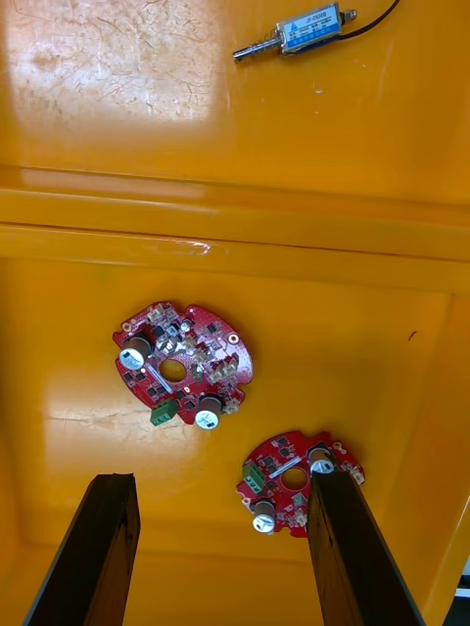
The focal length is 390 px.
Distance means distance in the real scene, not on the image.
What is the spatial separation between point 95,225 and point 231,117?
100 mm

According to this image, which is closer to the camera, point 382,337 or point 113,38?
point 113,38

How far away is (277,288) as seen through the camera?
242mm

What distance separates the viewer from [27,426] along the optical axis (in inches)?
11.20

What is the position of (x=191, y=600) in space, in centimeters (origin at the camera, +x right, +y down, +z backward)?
(-2.7, 23.5, -30.0)

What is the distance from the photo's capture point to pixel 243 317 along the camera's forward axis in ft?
0.818

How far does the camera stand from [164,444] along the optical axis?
0.287 m

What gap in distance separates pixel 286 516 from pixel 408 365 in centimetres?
14.9

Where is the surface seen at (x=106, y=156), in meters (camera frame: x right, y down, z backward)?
(-0.068, -0.084, -0.218)

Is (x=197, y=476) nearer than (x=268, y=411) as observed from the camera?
No

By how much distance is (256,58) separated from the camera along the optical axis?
200mm

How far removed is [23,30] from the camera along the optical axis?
198 millimetres

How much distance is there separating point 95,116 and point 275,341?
0.172 meters

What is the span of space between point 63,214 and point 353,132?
159 millimetres

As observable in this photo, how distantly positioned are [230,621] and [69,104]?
0.372 metres

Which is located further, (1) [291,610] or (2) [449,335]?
(1) [291,610]

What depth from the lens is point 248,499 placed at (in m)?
0.295

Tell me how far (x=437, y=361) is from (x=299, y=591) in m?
0.219

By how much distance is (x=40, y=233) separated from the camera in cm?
17.0

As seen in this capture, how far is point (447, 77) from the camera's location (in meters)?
0.201

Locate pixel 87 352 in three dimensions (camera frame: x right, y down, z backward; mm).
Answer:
(-94, 33, -261)

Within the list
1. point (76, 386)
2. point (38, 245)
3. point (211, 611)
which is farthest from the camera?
point (211, 611)

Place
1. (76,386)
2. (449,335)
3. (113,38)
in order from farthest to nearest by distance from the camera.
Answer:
(76,386), (449,335), (113,38)
